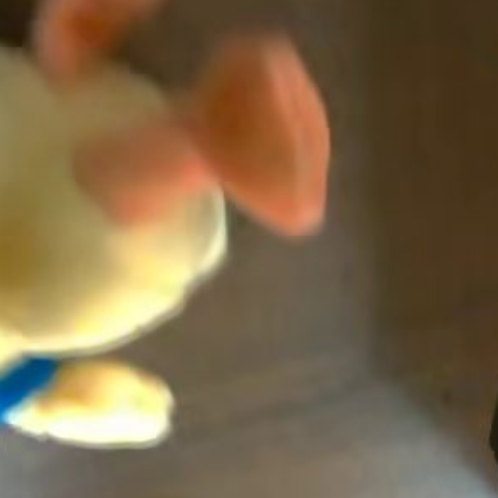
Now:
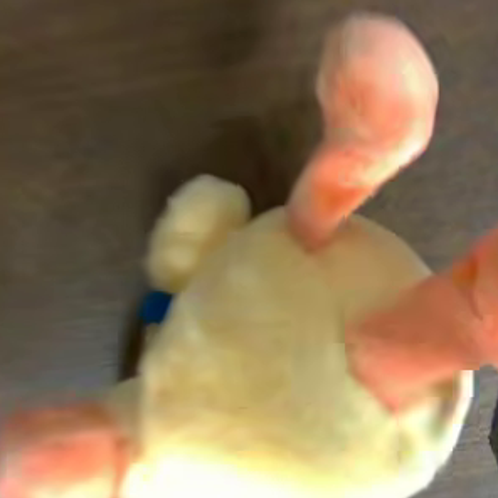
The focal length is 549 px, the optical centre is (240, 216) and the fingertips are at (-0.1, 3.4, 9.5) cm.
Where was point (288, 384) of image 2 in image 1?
[11, 193]
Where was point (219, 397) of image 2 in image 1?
out of view
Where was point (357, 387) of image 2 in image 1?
[84, 201]
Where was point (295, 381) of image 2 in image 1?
[17, 190]
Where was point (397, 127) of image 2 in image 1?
out of view
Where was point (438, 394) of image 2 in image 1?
[180, 216]
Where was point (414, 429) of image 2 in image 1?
[152, 246]
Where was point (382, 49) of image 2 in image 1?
out of view
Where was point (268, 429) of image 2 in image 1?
out of view
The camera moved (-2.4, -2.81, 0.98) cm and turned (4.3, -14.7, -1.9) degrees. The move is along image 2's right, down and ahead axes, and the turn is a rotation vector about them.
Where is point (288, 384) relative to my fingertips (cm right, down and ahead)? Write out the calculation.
Same point in image 1: (11, 193)
Lens distortion: small
Corrected for the turn = (11, 193) rotated by (-4.3, 14.7, 1.9) degrees = (164, 230)
Shift in y = 230 - 384 = -154 px
Pixels from centre = 230 - 216 = 14 px
Depth = (focal length * move down - pixels from centre * move ahead) / shift = (549 * (-2.81) - 14 * 0.98) / (-154) = (-1542.69 - 13.72) / (-154) = -1556.41 / (-154) = 10.1 cm
Right of the camera = (x - centre x) * depth / focal length = (288 - 240) * 10.1 / 549 = 0.9 cm
Down from the camera = (y - centre y) * depth / focal length = (384 - 216) * 10.1 / 549 = 3.1 cm
From the fingertips = (right, down, depth) - fingertips = (0.9, 3.1, 10.1) - (-0.1, 3.4, 9.5) = (1.0, -0.3, 0.6) cm
Between the fingers? maybe
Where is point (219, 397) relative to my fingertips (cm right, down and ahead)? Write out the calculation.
Same point in image 1: out of view, so can't triangulate
Estimated depth: about 10.8 cm
Right of the camera = (x - centre x) * depth / focal length = (219 - 240) * 10.8 / 549 = -0.4 cm
Down from the camera = (y - centre y) * depth / focal length = (397 - 216) * 10.8 / 549 = 3.6 cm
From the fingertips = (right, down, depth) - fingertips = (-0.4, 3.6, 10.8) - (-0.1, 3.4, 9.5) = (-0.3, 0.2, 1.3) cm
Between the fingers? maybe
